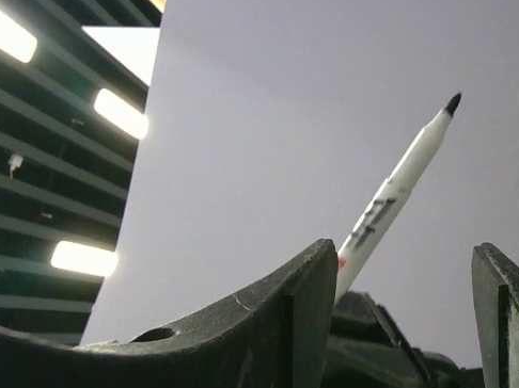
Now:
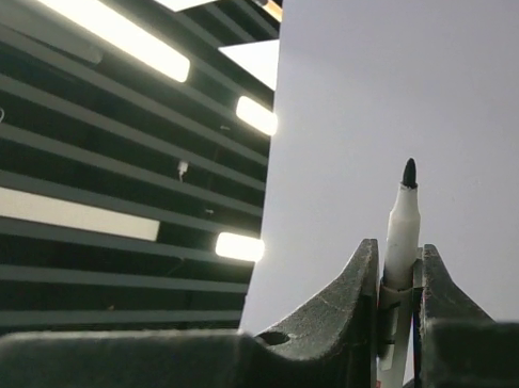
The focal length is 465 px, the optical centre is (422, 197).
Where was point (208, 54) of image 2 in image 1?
[61, 34]
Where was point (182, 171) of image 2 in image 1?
[14, 166]
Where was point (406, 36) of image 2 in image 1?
[301, 42]
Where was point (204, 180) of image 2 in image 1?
[43, 179]
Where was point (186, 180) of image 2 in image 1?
[18, 177]
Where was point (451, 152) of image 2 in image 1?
[340, 160]
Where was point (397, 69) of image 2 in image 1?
[290, 73]
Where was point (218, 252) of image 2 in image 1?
[54, 263]
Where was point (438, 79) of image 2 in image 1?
[331, 87]
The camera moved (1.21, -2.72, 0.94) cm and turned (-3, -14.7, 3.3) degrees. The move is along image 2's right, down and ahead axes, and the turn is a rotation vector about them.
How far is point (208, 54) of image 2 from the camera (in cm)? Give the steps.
In image 1: (61, 34)
Lens distortion: small
Without the rotation = (61, 34) rotated by (3, 14.7, -3.3) degrees = (211, 47)
Disparity in y = 47 - 54 = -7 px, too small to triangulate
Depth by eye ≈ 234.2 cm
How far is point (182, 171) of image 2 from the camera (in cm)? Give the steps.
In image 1: (14, 166)
Lens distortion: too large to triangulate
Depth by eye ≈ 226.0 cm
